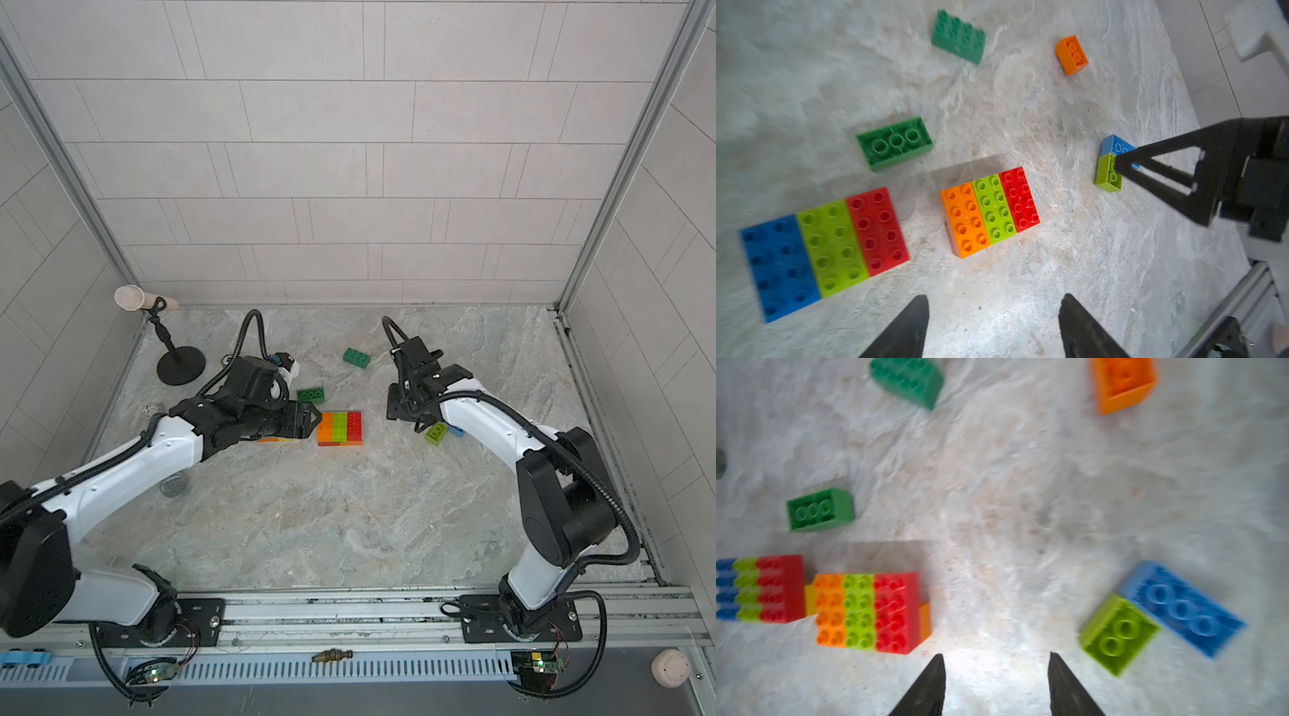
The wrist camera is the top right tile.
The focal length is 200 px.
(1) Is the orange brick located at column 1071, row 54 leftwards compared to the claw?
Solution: no
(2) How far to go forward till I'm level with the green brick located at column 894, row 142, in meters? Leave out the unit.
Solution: 0.14
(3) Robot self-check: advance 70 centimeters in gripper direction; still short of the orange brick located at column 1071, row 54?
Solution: no
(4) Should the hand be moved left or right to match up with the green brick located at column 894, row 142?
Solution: left
